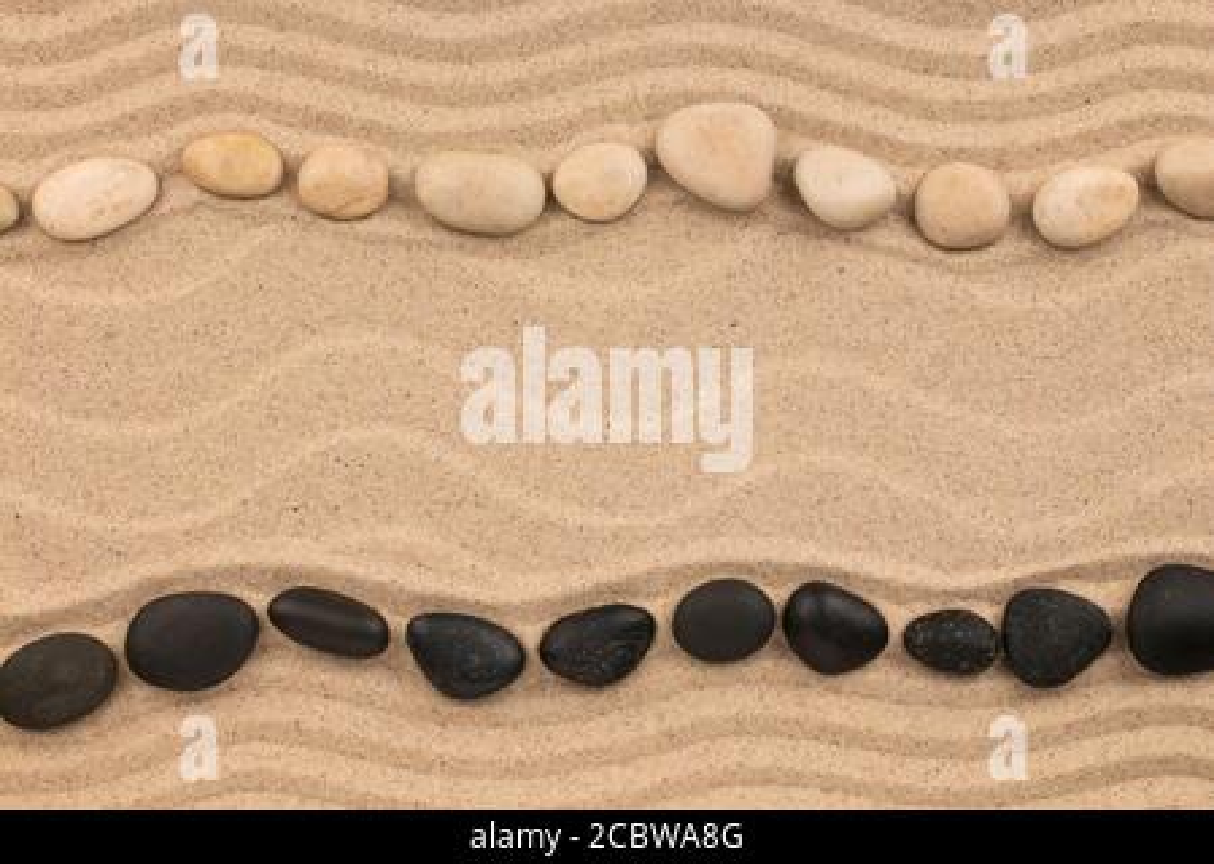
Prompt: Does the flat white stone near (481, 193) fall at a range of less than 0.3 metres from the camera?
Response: no

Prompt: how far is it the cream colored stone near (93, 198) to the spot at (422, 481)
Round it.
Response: 0.13 metres

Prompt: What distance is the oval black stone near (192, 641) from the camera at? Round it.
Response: 0.58 metres

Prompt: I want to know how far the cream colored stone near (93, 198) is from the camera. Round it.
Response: 0.59 metres

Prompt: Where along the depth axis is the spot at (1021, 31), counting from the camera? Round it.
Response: 0.60 metres

